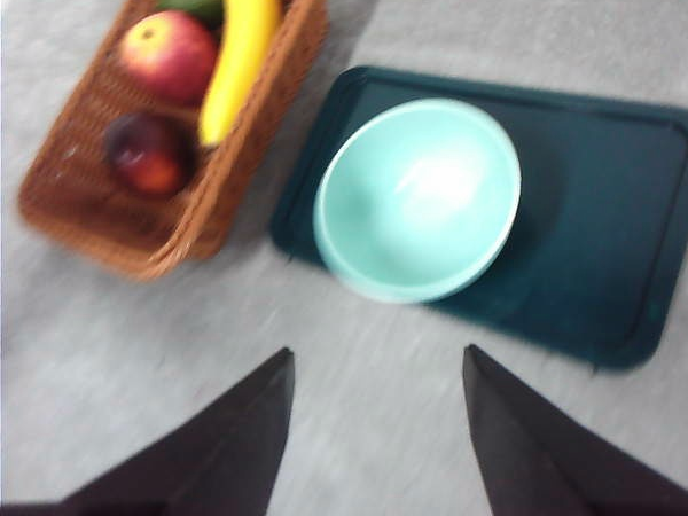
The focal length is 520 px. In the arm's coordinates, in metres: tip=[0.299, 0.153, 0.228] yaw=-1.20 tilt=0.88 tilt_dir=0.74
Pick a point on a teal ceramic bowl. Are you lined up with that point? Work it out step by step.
Teal ceramic bowl: at (415, 198)
Where the gripper would land if lowered straight down: (517, 429)
Gap right in the image ~ -0.051 m
Gap up in the image ~ 0.150 m
Image right, in the arm's axes = (cos(yaw), sin(yaw)) = (cos(-1.20), sin(-1.20)) = (0.362, -0.932)
Image up, in the arm's axes = (-sin(yaw), cos(yaw)) = (0.932, 0.362)
Move = gap right * image right + gap up * image up = -0.051 * (0.362, -0.932) + 0.150 * (0.932, 0.362) = (0.121, 0.102) m
Target = tip + move = (0.299, 0.153) + (0.121, 0.102) = (0.420, 0.255) m
Distance to move = sqrt(0.121**2 + 0.102**2) = 0.158 m
Lined up (within 0.02 m)? 0.158 >= 0.02, so no
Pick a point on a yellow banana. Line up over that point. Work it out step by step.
Yellow banana: at (237, 46)
Where the gripper would land if lowered straight down: (517, 429)
Gap right in the image ~ -0.166 m
Gap up in the image ~ 0.268 m
Image right, in the arm's axes = (cos(yaw), sin(yaw)) = (cos(-1.20), sin(-1.20)) = (0.362, -0.932)
Image up, in the arm's axes = (-sin(yaw), cos(yaw)) = (0.932, 0.362)
Move = gap right * image right + gap up * image up = -0.166 * (0.362, -0.932) + 0.268 * (0.932, 0.362) = (0.190, 0.252) m
Target = tip + move = (0.299, 0.153) + (0.190, 0.252) = (0.489, 0.405) m
Distance to move = sqrt(0.190**2 + 0.252**2) = 0.316 m
Already lined up (within 0.02 m)? 0.316 >= 0.02, so no
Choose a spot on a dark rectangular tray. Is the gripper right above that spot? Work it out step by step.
Dark rectangular tray: at (619, 195)
Where the gripper would land if lowered straight down: (517, 429)
Gap right in the image ~ 0.074 m
Gap up in the image ~ 0.131 m
Image right, in the arm's axes = (cos(yaw), sin(yaw)) = (cos(-1.20), sin(-1.20)) = (0.362, -0.932)
Image up, in the arm's axes = (-sin(yaw), cos(yaw)) = (0.932, 0.362)
Move = gap right * image right + gap up * image up = 0.074 * (0.362, -0.932) + 0.131 * (0.932, 0.362) = (0.149, -0.022) m
Target = tip + move = (0.299, 0.153) + (0.149, -0.022) = (0.448, 0.131) m
Distance to move = sqrt(0.149**2 + (-0.022)**2) = 0.151 m
Lined up (within 0.02 m)? 0.151 >= 0.02, so no
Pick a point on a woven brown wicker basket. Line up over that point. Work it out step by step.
Woven brown wicker basket: at (80, 201)
Where the gripper would land if lowered straight down: (517, 429)
Gap right in the image ~ -0.348 m
Gap up in the image ~ 0.192 m
Image right, in the arm's axes = (cos(yaw), sin(yaw)) = (cos(-1.20), sin(-1.20)) = (0.362, -0.932)
Image up, in the arm's axes = (-sin(yaw), cos(yaw)) = (0.932, 0.362)
Move = gap right * image right + gap up * image up = -0.348 * (0.362, -0.932) + 0.192 * (0.932, 0.362) = (0.053, 0.394) m
Target = tip + move = (0.299, 0.153) + (0.053, 0.394) = (0.352, 0.547) m
Distance to move = sqrt(0.053**2 + 0.394**2) = 0.398 m
Already lined up (within 0.02 m)? 0.398 >= 0.02, so no
